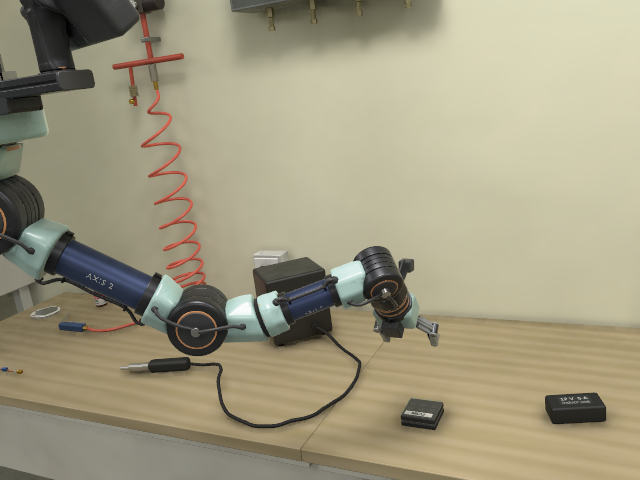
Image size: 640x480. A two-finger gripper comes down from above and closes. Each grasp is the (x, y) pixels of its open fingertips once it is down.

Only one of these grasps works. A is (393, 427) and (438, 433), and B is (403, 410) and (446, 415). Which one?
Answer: B

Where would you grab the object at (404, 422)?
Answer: [[398, 423], [443, 421]]

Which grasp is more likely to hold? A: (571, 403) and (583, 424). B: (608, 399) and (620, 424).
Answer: A

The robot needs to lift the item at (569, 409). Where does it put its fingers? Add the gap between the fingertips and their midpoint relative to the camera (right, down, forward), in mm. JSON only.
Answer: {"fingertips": [[543, 404], [576, 424]], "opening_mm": 87, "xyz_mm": [464, 336, 1178]}

